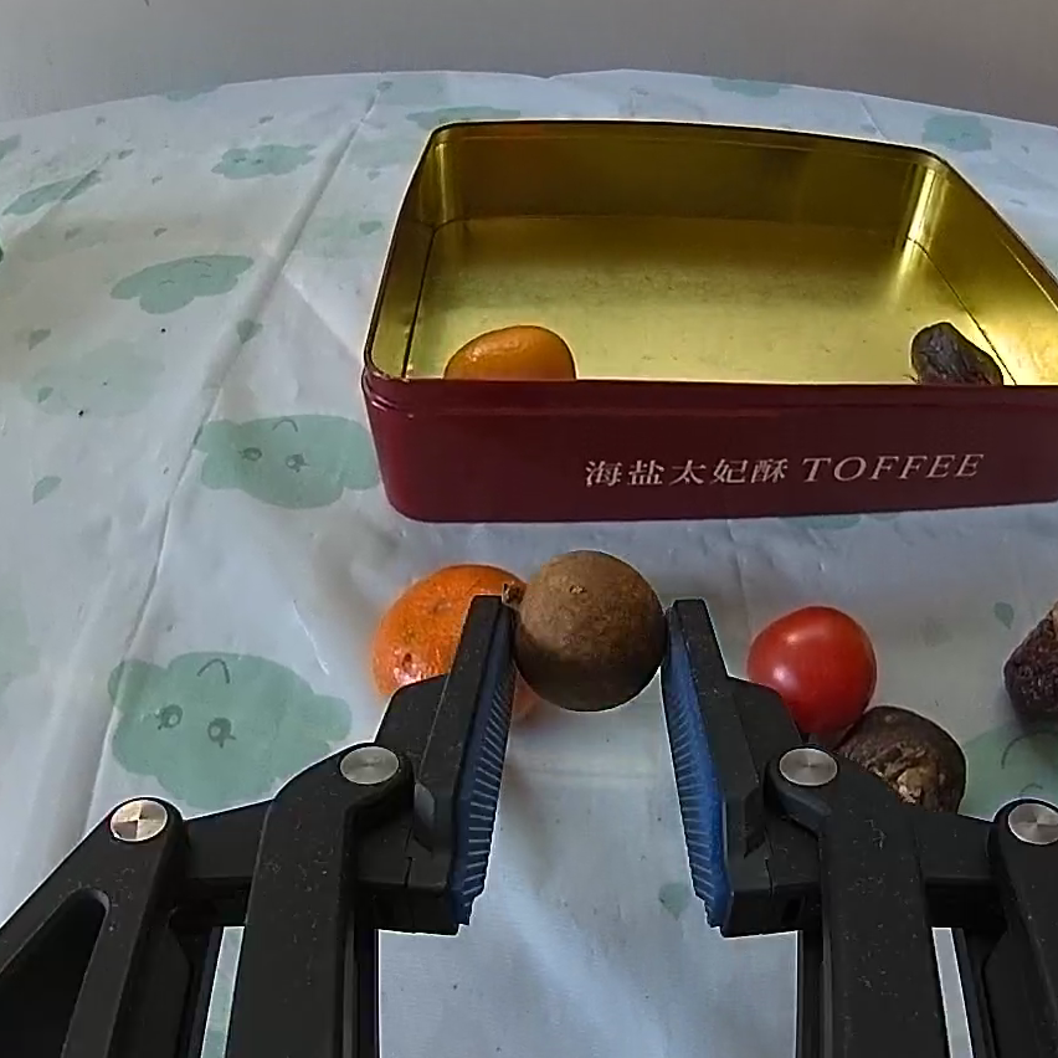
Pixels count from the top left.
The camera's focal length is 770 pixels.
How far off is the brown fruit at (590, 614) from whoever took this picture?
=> It's about 10.9 cm away.
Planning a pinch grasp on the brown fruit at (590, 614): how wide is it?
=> 2.2 cm
